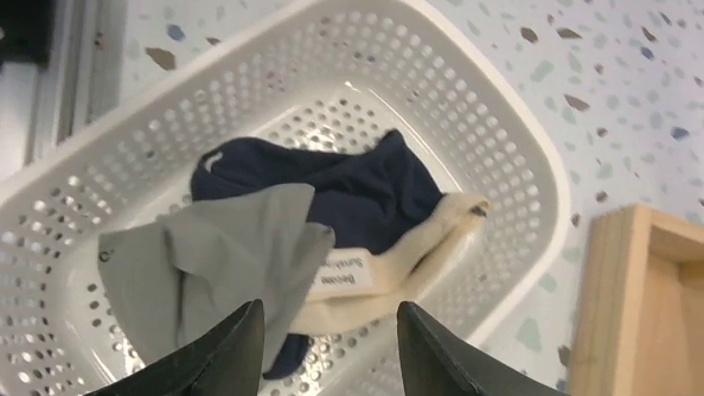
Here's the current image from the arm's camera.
Which direction and how far sideways to align the fingertips with the grey cloth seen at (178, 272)?
(1) right by 10 centimetres (2) left by 10 centimetres
Answer: 2
How far forward is the grey cloth, measured from the fingertips along where the gripper points?
(1) 6 centimetres (2) 10 centimetres
Answer: 2
